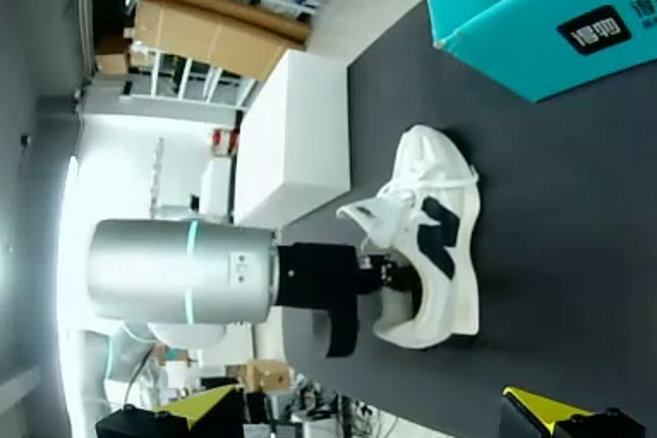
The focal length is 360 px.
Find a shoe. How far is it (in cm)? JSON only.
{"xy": [422, 217], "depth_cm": 41.1}
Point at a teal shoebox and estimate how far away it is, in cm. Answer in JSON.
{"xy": [539, 45], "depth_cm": 25.3}
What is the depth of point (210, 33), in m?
2.676
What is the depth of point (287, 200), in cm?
73.3
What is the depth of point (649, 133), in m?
0.251
